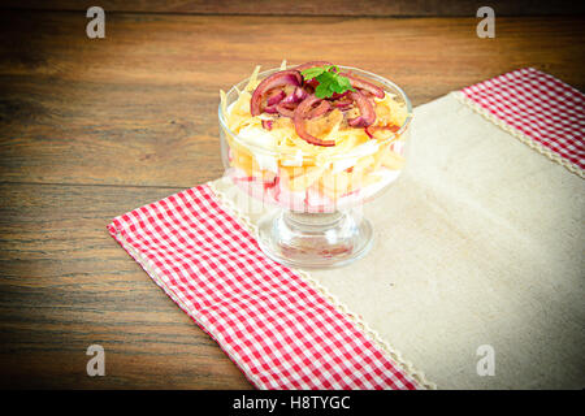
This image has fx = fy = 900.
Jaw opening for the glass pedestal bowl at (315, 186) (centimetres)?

About 10.8 cm.

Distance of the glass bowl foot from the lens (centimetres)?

It's about 53.6 cm away.

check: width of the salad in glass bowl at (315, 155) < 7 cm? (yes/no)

no

